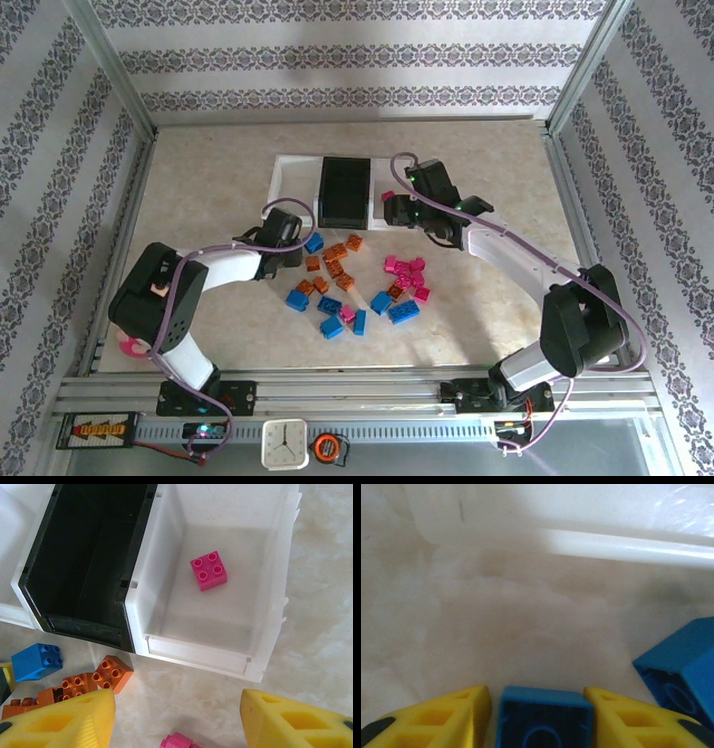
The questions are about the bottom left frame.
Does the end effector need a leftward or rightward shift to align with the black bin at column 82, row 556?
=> Left.
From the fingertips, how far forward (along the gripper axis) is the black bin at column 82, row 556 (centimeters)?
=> 21.6 centimeters.
